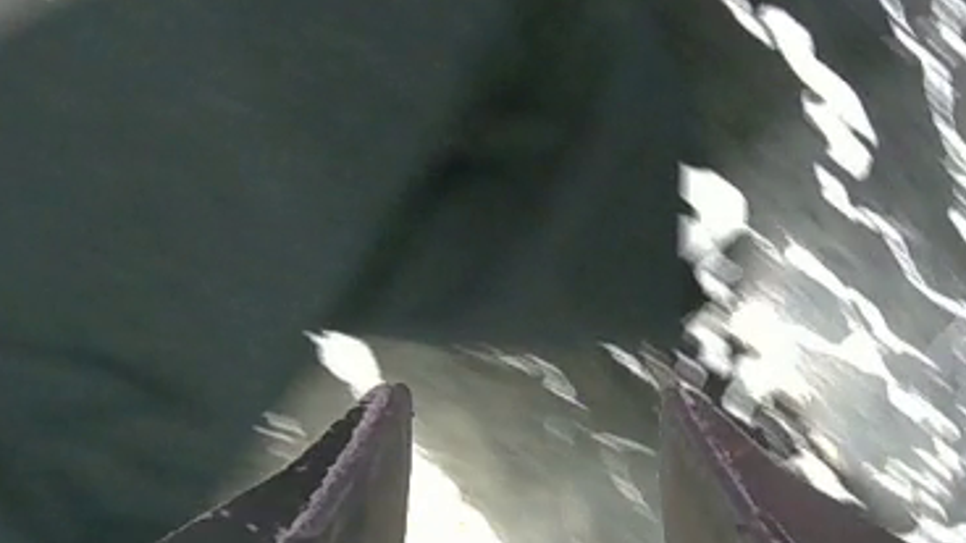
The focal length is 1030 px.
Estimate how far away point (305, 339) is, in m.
0.356
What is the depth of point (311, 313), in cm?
35.5
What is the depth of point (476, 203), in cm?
34.3
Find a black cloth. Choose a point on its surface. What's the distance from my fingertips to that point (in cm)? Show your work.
Where the fingertips would meet: at (531, 415), depth ~ 14.9 cm
Black cloth: at (11, 316), depth ~ 37.0 cm
Ahead = object depth - fingertip depth = 37.0 - 14.9 = 22.1 cm
Right of the fingertips ~ -19.1 cm
Down from the fingertips ~ -0.7 cm
Total distance = sqrt(ahead**2 + right**2 + down**2) = sqrt(22.1**2 + (-19.1)**2 + (-0.7)**2) = 29.2 cm
